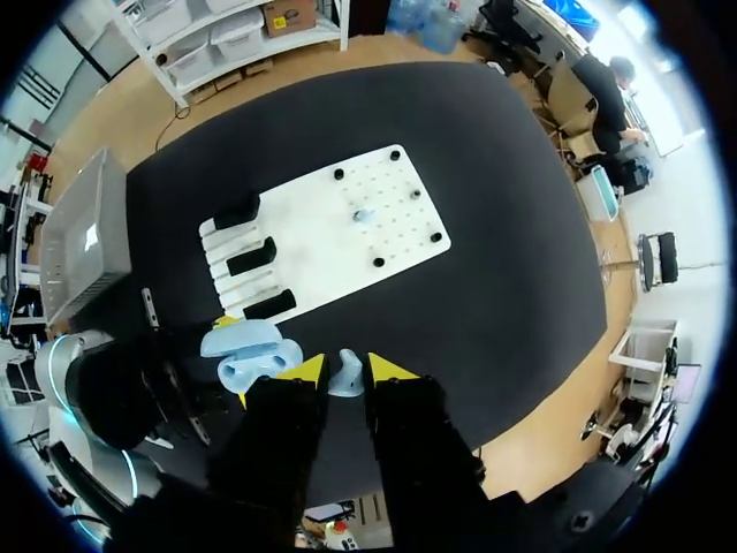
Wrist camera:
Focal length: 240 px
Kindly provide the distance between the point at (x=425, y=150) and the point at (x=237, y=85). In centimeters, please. 154.3 centimeters
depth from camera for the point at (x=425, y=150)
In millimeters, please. 309 millimeters
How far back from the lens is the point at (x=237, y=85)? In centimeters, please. 110.3 centimeters
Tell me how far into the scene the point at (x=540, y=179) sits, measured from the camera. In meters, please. 0.325 meters
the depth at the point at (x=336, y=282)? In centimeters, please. 28.2 centimeters
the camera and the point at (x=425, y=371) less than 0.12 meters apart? nope
